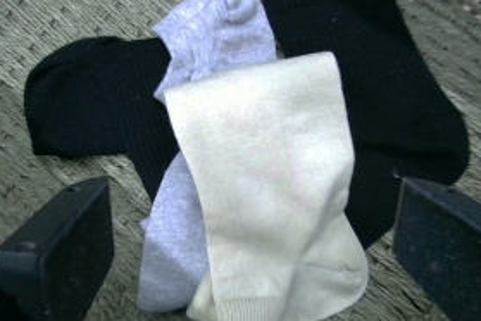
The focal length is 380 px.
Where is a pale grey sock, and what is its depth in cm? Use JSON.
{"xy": [214, 31], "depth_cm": 21.1}
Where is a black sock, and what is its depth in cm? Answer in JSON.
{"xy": [333, 14], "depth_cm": 21.9}
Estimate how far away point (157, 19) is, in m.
0.238
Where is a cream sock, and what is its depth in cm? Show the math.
Pixel: (264, 142)
Opposite edges: (203, 210), (347, 192)
Apparent size = √((347 − 203)² + (210 − 192)²) = 145 px
True size ≈ 7.0 cm
Depth = focal length × true size ÷ apparent size = 380 × 7.0 ÷ 145 = 18.3 cm
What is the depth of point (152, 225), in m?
0.200
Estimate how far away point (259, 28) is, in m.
0.221
